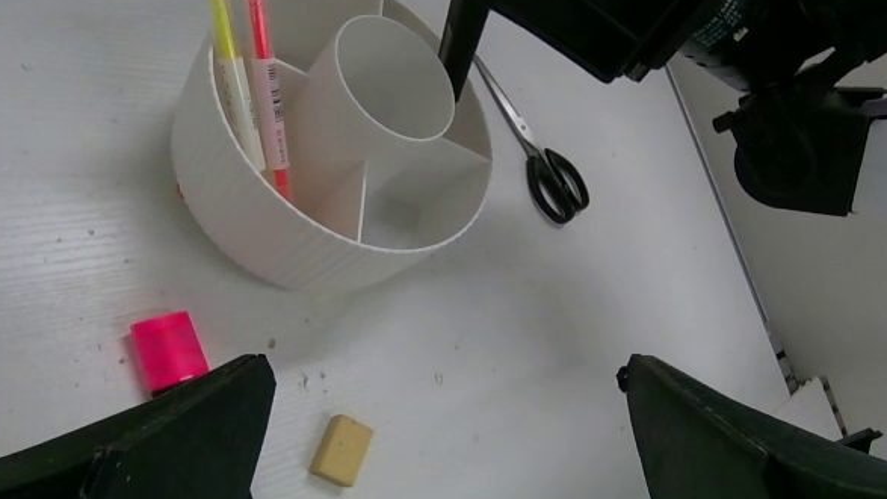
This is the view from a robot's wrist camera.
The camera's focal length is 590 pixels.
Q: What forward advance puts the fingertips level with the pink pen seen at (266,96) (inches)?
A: 5.5 inches ahead.
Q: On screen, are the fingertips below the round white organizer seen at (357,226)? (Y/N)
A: Y.
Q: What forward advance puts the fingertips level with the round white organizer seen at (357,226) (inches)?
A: 4.2 inches ahead.
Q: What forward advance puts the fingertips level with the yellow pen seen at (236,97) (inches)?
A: 5.4 inches ahead.
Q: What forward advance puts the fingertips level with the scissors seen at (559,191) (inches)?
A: 11.8 inches ahead.
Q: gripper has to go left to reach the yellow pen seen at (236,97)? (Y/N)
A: Y.
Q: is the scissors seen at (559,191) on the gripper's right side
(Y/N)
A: Y.
